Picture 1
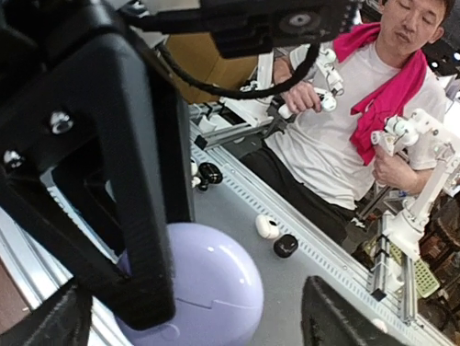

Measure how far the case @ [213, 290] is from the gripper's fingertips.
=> 0.014 m
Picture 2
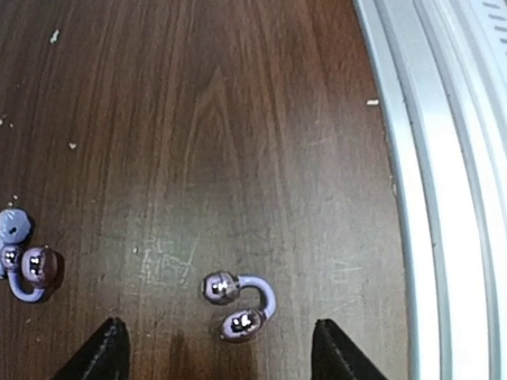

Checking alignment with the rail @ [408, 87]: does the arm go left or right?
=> Right
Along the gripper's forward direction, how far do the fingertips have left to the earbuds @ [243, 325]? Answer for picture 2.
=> 0.027 m
